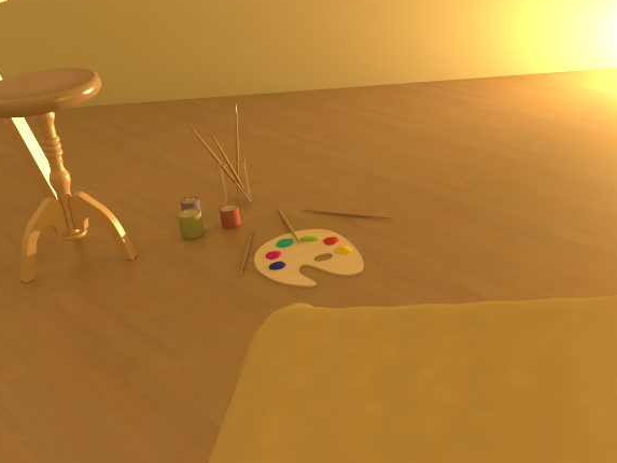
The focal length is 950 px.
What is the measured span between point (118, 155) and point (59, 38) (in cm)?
93

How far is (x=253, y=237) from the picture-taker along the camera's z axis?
2.94m

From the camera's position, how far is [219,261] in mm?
2819

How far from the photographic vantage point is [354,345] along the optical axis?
1471 mm

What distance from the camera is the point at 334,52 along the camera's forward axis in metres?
4.28

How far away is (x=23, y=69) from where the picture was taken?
4.54m

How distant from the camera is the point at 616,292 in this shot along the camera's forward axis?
2.36 meters

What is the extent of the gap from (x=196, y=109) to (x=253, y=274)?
5.79ft

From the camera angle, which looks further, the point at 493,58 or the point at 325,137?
the point at 493,58

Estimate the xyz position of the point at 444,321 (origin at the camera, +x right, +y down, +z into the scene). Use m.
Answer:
(0.21, 0.14, 1.50)

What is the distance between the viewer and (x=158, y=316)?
101 inches

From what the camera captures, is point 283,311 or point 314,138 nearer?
point 283,311

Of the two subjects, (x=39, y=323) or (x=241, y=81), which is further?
(x=241, y=81)

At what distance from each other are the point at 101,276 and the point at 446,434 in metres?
1.77

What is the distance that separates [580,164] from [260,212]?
42.7 inches

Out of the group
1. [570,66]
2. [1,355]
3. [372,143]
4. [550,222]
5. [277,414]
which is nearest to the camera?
[277,414]

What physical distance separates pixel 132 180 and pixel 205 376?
145 cm

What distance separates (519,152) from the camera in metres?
3.33

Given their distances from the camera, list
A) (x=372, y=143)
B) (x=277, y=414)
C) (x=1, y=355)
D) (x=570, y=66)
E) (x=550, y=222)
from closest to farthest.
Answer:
1. (x=277, y=414)
2. (x=1, y=355)
3. (x=550, y=222)
4. (x=372, y=143)
5. (x=570, y=66)

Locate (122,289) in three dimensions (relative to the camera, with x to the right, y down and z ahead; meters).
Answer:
(-0.52, 0.16, 2.73)

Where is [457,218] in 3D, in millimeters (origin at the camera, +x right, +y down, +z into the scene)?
(452, -41, 2884)

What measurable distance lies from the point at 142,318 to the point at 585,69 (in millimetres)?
2485

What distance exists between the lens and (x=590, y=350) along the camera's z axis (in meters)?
1.38
